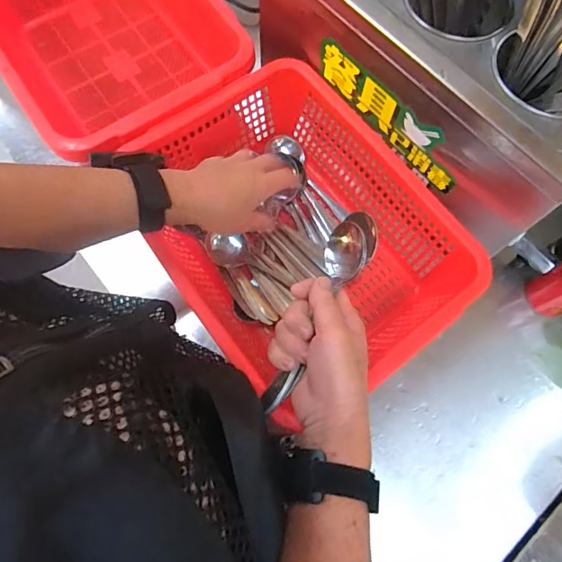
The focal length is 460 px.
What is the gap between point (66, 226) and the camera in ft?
1.153

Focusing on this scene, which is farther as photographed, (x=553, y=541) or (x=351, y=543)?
(x=553, y=541)

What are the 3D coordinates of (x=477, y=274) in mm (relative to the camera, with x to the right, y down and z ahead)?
(193, -8, 449)

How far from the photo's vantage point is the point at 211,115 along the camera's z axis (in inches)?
20.02

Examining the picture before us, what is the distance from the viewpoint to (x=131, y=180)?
39.1 centimetres

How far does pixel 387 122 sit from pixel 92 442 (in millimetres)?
420

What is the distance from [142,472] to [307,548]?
0.630 feet

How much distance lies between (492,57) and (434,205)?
0.490ft

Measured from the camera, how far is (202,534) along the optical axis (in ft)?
0.615

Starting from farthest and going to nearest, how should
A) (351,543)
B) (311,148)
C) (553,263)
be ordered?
(311,148) > (553,263) > (351,543)

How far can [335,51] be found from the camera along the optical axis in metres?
0.465

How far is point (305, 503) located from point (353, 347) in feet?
0.378

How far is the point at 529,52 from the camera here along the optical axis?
40.7 centimetres

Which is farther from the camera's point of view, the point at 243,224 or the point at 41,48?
the point at 41,48

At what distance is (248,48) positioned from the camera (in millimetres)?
510

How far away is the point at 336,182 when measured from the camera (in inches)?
22.58

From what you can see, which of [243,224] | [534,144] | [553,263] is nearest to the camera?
[534,144]

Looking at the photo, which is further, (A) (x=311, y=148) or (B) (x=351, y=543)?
(A) (x=311, y=148)

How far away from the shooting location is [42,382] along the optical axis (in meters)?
0.187

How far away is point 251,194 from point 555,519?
0.453 m

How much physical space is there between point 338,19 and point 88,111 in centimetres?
34.9

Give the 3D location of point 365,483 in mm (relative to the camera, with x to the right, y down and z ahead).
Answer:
(62, 145, 348)

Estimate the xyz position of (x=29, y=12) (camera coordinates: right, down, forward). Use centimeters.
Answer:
(-34.8, -37.2, 61.2)
